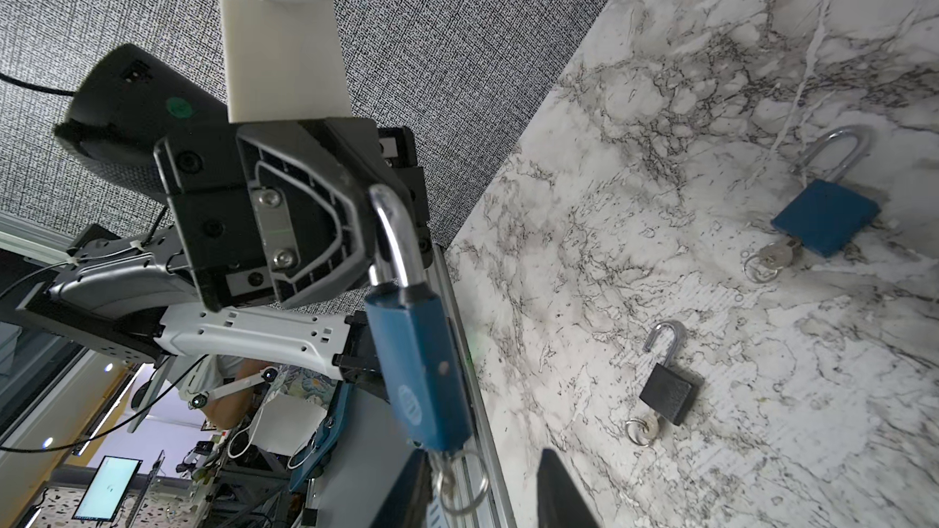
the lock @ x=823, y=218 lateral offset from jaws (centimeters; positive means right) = 20.3
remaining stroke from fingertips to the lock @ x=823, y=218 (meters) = 0.138
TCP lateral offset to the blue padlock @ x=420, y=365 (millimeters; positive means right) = -14
